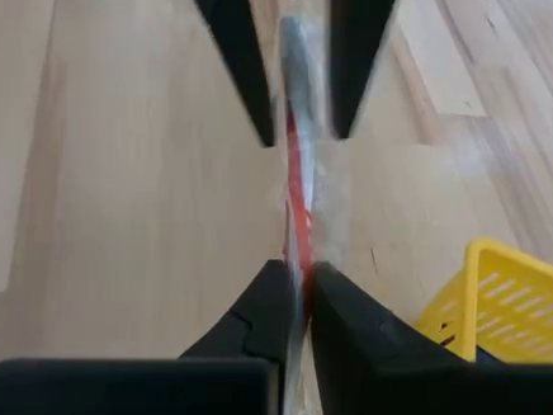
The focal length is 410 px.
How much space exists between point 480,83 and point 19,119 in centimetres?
29.1

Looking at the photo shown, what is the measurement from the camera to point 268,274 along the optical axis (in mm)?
94

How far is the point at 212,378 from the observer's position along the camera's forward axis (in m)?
0.03

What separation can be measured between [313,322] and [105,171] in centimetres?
13.7

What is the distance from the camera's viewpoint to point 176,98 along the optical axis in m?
0.22

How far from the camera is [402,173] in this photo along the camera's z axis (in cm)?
23.5

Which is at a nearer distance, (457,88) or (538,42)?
(457,88)

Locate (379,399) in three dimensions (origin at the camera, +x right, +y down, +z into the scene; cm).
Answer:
(1.5, 2.9, 6.2)

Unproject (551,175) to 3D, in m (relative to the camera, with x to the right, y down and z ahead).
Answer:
(0.176, -0.020, 0.267)

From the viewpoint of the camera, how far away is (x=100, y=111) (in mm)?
204

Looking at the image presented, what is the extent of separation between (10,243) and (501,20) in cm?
38.6

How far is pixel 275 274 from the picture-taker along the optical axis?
0.308ft

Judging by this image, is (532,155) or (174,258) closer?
(174,258)

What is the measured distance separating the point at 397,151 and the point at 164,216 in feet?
0.46

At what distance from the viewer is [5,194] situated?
0.17 metres

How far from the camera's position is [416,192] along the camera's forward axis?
0.759 feet

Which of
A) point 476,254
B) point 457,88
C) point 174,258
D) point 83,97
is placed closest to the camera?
point 476,254

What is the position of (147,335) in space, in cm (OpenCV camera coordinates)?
(-5.1, 5.0, 16.0)

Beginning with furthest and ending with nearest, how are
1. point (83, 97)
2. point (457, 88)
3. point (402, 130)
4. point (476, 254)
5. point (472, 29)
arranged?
point (472, 29) → point (457, 88) → point (402, 130) → point (83, 97) → point (476, 254)

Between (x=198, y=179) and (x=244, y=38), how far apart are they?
0.11m

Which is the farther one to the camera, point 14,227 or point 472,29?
point 472,29

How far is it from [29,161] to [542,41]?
1.276 feet

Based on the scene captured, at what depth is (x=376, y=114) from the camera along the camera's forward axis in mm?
252
